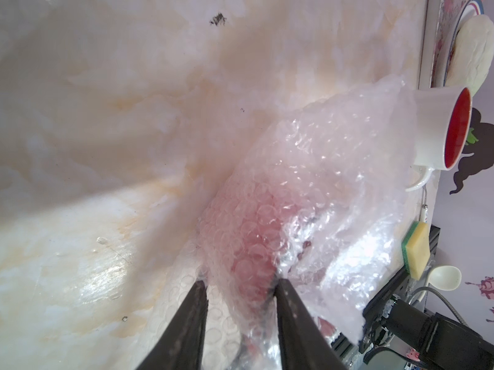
side offset from the jaws to the white mug: right 20.7 centimeters
the white mug approach depth from the gripper tips: 15.3 centimeters
